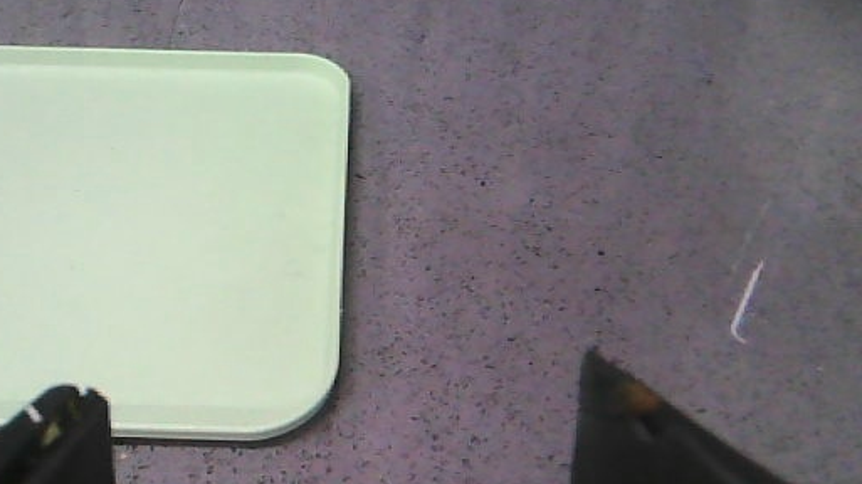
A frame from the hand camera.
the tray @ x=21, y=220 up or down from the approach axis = down
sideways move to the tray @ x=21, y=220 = left by 15.1 cm
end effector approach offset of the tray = 27.8 cm
